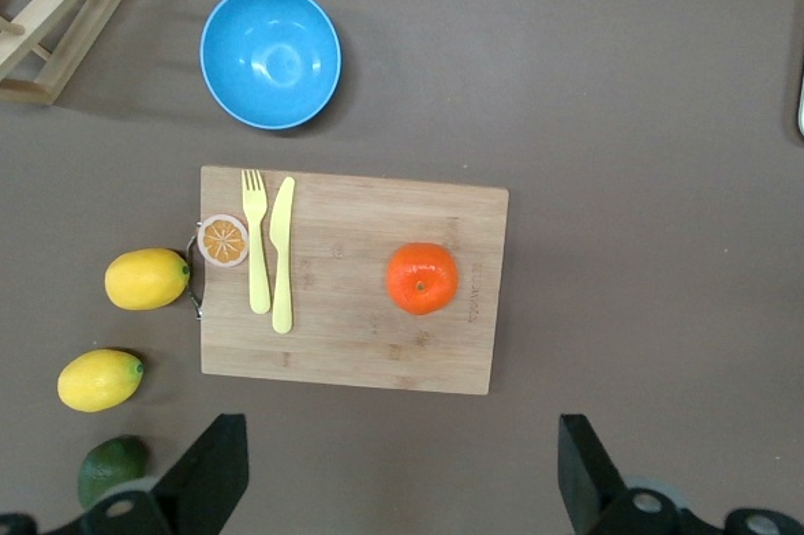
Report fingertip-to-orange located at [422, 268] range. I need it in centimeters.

It measures 35.8 centimetres.

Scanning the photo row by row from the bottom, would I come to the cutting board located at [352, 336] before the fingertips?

No.

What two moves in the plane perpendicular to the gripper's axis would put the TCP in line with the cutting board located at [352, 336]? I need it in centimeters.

The gripper should go 8.5 centimetres to the left and 9.9 centimetres down.

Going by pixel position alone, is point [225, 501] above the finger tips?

No.

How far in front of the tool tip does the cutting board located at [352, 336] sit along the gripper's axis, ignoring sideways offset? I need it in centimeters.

42.1 centimetres forward.

